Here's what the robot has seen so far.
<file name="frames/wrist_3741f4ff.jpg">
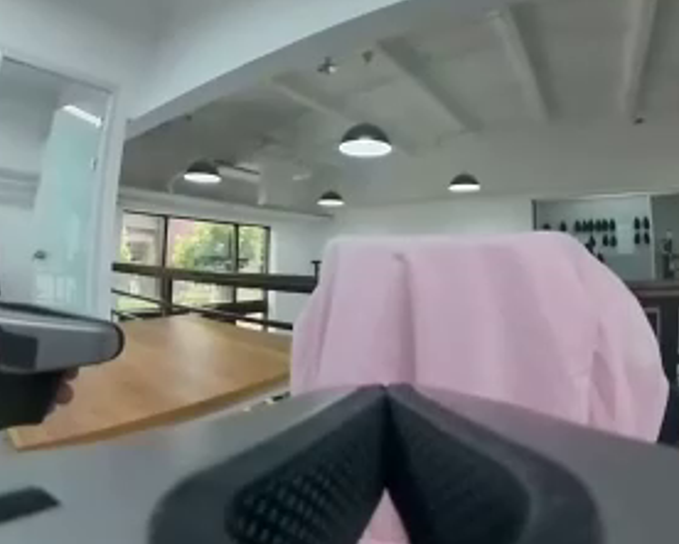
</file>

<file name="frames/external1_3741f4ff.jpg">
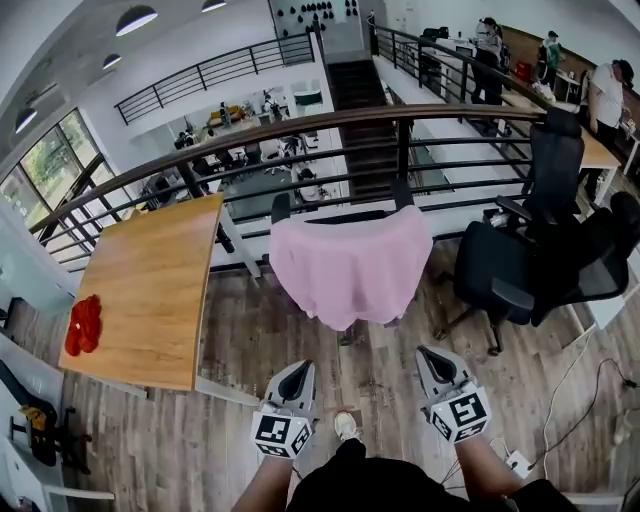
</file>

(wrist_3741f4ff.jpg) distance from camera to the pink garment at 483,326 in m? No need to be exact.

0.3

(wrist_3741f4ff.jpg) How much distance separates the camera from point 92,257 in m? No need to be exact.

2.8

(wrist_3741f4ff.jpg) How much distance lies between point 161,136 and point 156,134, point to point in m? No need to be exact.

0.1

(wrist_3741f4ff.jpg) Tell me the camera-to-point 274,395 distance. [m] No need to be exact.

1.1

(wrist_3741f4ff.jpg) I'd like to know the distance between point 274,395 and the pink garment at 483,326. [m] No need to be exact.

0.9

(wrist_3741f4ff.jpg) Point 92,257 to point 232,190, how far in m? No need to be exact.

3.9

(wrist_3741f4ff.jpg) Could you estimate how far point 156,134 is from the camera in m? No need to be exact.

5.8

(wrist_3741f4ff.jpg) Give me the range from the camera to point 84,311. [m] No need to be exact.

2.9

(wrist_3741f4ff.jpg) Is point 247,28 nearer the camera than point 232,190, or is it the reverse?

point 247,28

